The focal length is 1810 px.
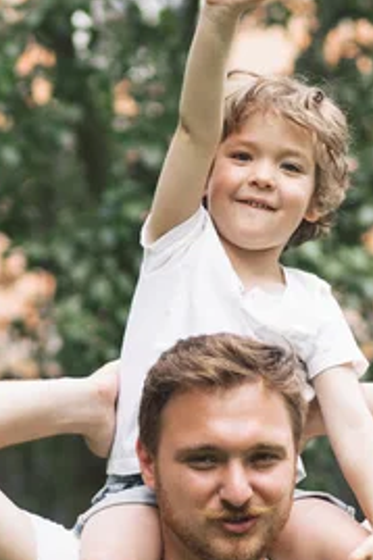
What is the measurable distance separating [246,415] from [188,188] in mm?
410

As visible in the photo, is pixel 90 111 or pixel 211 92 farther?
pixel 90 111

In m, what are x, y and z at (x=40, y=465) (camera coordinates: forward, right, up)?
(6.53, -0.53, -0.67)

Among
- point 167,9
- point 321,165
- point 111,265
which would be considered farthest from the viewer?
point 167,9

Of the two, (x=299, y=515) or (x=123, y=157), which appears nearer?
(x=299, y=515)

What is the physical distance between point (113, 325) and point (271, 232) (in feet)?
6.24

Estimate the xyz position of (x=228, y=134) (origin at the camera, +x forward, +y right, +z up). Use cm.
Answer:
(243, 6, 19)

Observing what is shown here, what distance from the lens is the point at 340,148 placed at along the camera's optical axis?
8.24 ft

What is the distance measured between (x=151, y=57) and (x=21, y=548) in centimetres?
306

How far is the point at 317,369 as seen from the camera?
235cm

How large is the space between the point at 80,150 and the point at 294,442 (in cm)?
332

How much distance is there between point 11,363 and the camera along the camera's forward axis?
6.06 metres

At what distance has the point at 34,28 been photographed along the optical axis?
4.51 metres

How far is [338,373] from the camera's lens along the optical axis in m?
2.34

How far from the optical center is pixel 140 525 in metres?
2.12

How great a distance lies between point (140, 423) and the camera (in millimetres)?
2113

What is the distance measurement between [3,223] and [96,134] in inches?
15.5

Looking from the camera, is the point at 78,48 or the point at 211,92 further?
the point at 78,48

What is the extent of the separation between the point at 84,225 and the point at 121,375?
2.26m

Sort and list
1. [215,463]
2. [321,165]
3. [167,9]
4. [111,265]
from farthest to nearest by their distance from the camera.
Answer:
[167,9] → [111,265] → [321,165] → [215,463]

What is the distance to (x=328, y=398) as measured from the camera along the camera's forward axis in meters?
2.32

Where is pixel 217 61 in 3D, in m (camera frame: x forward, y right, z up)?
(2.23, 0.04, 0.27)

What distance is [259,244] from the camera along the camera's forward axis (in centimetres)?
241
